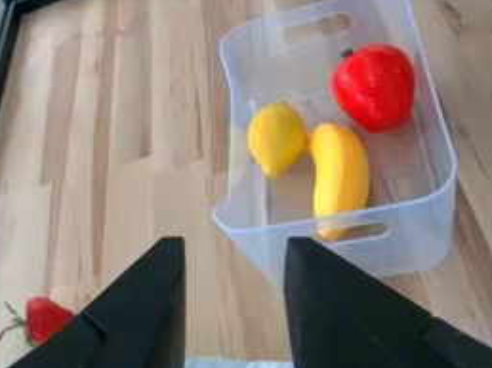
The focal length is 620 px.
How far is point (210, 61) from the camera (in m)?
0.61
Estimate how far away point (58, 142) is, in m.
0.63
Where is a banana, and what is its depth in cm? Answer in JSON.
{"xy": [344, 176], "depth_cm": 41.9}
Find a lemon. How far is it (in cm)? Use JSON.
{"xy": [275, 128], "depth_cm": 46.9}
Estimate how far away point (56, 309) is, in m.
0.46
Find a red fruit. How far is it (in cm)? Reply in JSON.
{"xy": [372, 77], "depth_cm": 43.5}
